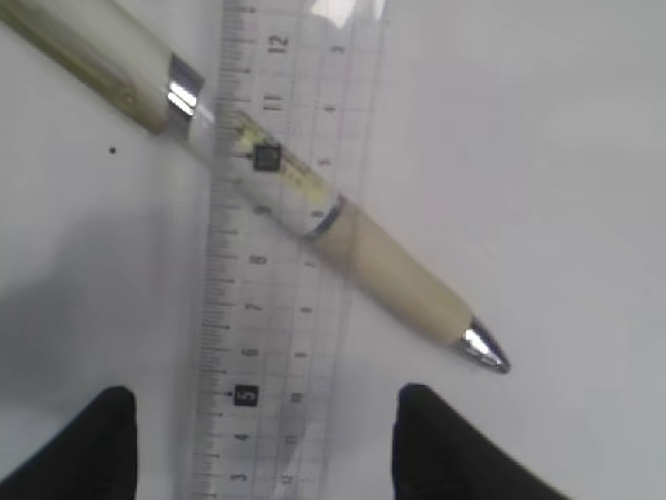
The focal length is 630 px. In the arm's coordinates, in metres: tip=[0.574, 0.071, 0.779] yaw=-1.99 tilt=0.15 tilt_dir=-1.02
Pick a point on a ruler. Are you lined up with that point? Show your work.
Ruler: pixel (300, 34)
Going straight down, the gripper lands at: (257, 389)
Offset right in the image ≈ 0.008 m
Offset up in the image ≈ 0.074 m
Image right, in the arm's axes = (cos(yaw), sin(yaw)) = (cos(-1.99), sin(-1.99)) = (-0.407, -0.913)
Image up, in the arm's axes = (-sin(yaw), cos(yaw)) = (0.913, -0.407)
Move = offset right * image right + offset up * image up = 0.008 * (-0.407, -0.913) + 0.074 * (0.913, -0.407) = (0.064, -0.037) m
Goal = tip + move = (0.574, 0.071) + (0.064, -0.037) = (0.638, 0.034) m
Distance to move = sqrt(0.064^2 + (-0.037)^2) = 0.074 m
Lined up (within 0.02 m)? 0.074 >= 0.02, so no
